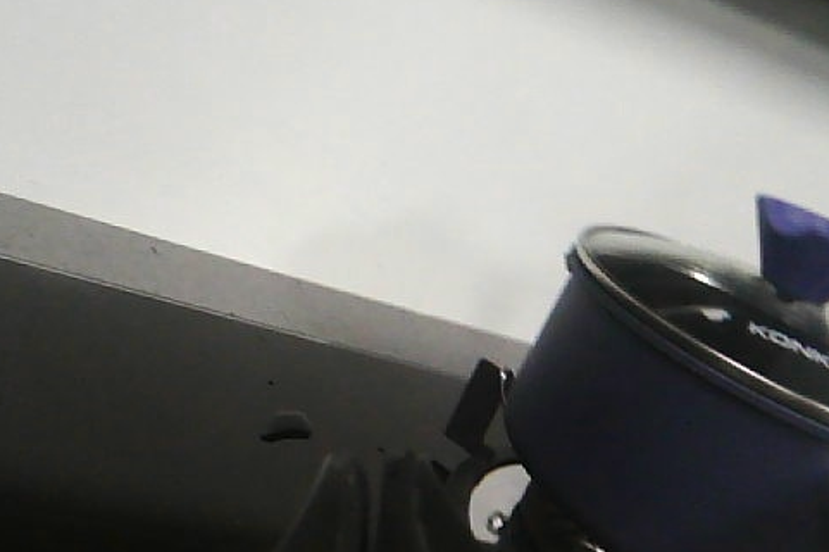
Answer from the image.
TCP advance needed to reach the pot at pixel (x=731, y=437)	0.15 metres
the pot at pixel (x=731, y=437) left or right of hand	Right
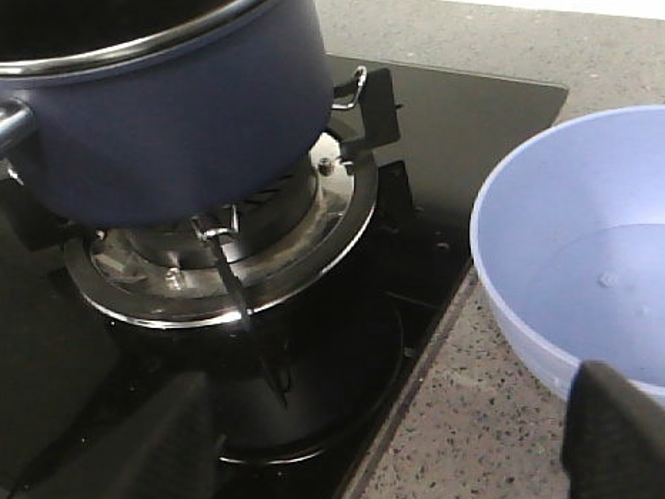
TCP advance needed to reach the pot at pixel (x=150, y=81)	0.16 metres
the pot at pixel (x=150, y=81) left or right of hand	Left
